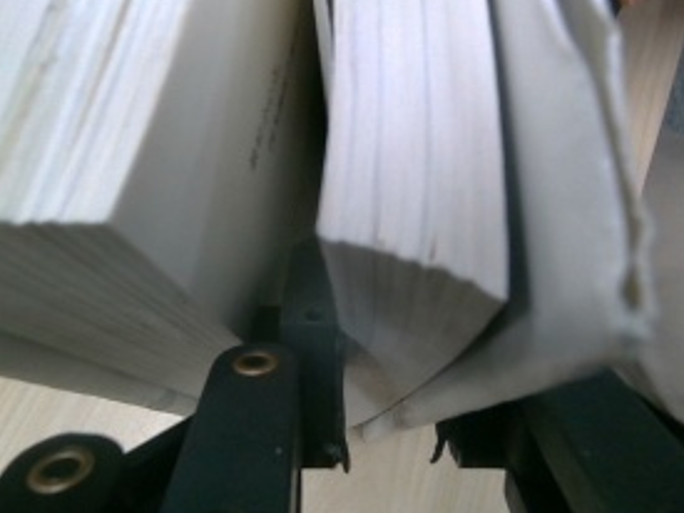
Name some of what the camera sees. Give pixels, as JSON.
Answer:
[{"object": "bent white cover", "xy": [578, 148]}]

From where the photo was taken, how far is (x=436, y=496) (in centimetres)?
22.5

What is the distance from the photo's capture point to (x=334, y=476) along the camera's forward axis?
227 mm

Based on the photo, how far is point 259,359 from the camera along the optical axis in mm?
73

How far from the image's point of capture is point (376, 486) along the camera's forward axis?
0.742ft

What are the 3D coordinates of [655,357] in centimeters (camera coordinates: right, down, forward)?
(21.4, 6.9, 37.4)

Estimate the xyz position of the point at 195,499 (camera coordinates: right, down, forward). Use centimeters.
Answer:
(-1.4, 2.3, 5.2)

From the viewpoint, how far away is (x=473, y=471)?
0.23 meters

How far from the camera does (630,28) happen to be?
0.31m

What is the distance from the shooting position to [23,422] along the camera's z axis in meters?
0.23

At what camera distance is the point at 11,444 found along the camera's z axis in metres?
0.23
